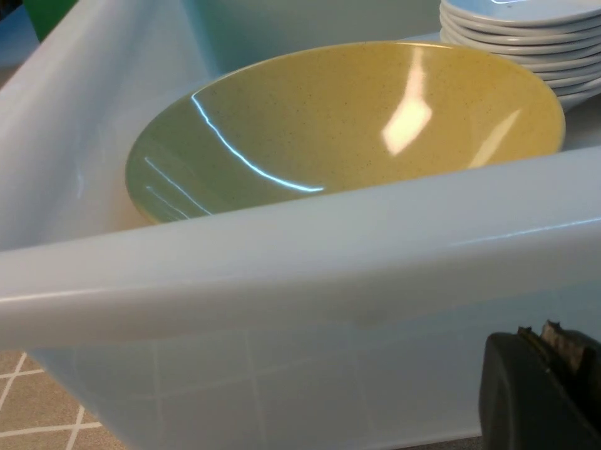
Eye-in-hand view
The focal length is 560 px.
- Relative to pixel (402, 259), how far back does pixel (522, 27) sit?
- 23.2 cm
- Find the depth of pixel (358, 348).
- 18.1 cm
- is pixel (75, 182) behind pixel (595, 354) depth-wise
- Yes
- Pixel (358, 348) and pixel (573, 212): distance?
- 8.3 cm
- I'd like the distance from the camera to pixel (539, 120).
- 27.5 cm
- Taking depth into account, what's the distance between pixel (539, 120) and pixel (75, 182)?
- 21.7 cm
